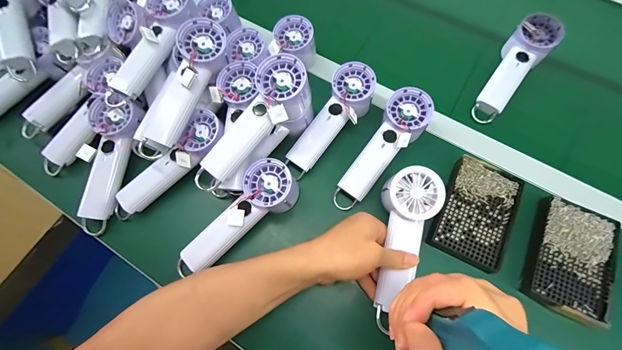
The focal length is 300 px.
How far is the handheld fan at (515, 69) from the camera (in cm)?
48.1
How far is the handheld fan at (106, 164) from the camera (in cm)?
41.7
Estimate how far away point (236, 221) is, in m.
0.36
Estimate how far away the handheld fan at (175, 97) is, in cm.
40.0
